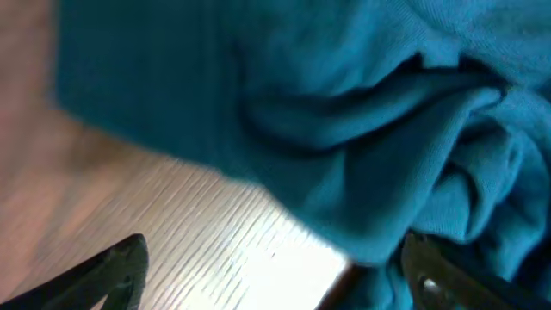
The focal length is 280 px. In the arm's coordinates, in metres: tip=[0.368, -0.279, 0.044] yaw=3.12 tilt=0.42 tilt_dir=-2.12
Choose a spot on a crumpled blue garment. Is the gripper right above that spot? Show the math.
Crumpled blue garment: pixel (345, 112)
Spot straight below the gripper: (250, 212)
Offset right in the image: about 0.042 m
Offset up in the image: about 0.052 m
Image right, in the arm's axes = (cos(yaw), sin(yaw)) = (cos(3.12), sin(3.12)) = (-1.000, 0.022)
Image up, in the arm's axes = (-sin(yaw), cos(yaw)) = (-0.022, -1.000)
Move = offset right * image right + offset up * image up = 0.042 * (-1.000, 0.022) + 0.052 * (-0.022, -1.000) = (-0.043, -0.051) m
Target = tip + move = (0.368, -0.279) + (-0.043, -0.051) = (0.325, -0.330) m
Length of the move = sqrt((-0.043)^2 + (-0.051)^2) = 0.067 m
Lined up (within 0.02 m)? 0.067 >= 0.02, so no
